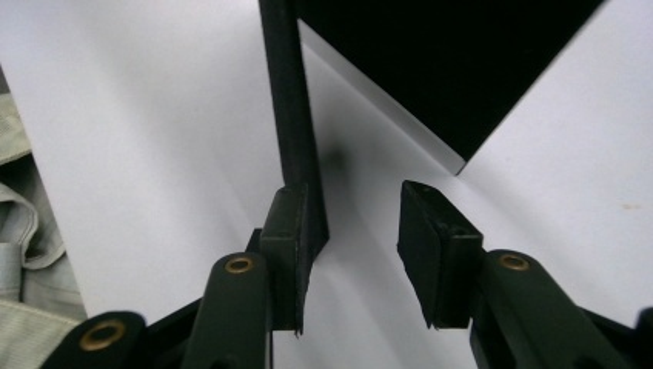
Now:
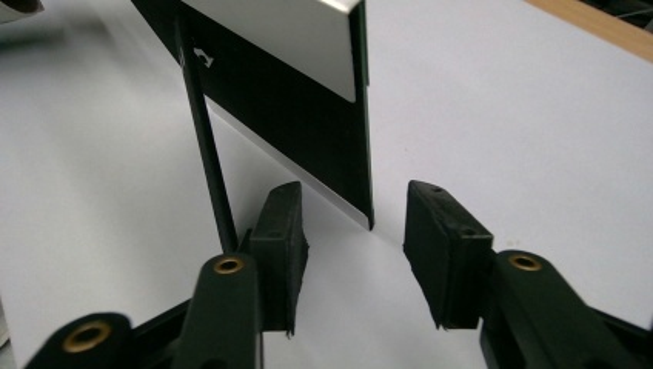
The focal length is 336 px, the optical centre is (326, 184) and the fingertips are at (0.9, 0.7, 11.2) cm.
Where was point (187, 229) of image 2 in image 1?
[246, 155]
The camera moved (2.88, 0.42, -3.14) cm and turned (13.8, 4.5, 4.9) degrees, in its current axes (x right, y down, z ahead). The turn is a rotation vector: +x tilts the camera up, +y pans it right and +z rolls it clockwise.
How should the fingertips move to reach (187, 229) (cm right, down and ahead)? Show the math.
In image 1: (246, 155)
Lens distortion: small
Without the rotation = (246, 155) rotated by (-13.8, -4.5, -4.9) degrees = (218, 245)
Shift in x = 218 − 187 = 31 px
Pixels from centre = 218 − 326 = -108 px
Depth = (focal length × move right − pixels from centre × move ahead) ÷ shift = (336 × 2.88 − (-108) × (-3.14)) ÷ 31 = (967.68 − 339.12) ÷ 31 = 628.56 ÷ 31 = 20.3 cm
Right of the camera = (x − centre x) × depth ÷ focal length = (187 − 326) × 20.3 ÷ 336 = -8.4 cm
Down from the camera = (y − centre y) × depth ÷ focal length = (229 − 184) × 20.3 ÷ 336 = 2.7 cm
From the fingertips = (right, down, depth) − fingertips = (-8.4, 2.7, 20.3) − (0.9, 0.7, 11.2) = (-9.3, 2.0, 9.1) cm
Would closing now pinch that exact spot? no
